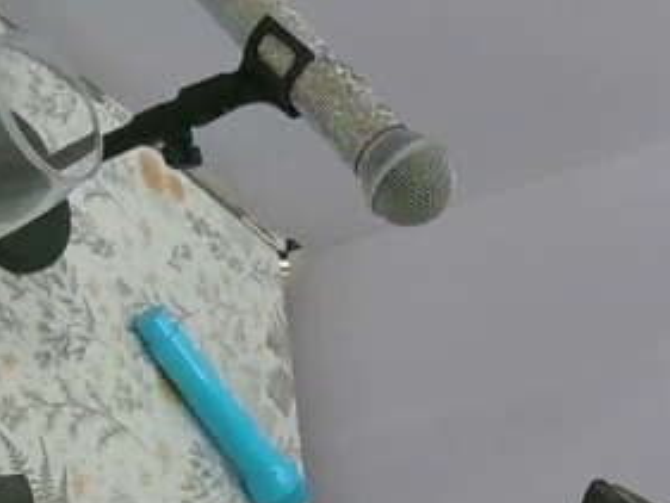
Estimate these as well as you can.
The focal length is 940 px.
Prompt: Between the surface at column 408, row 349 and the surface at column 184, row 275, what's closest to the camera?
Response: I'd say the surface at column 184, row 275.

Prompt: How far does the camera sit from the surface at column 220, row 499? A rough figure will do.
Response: It's roughly 78 cm from the lens.

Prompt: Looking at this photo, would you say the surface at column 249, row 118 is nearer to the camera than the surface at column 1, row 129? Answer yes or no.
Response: No.

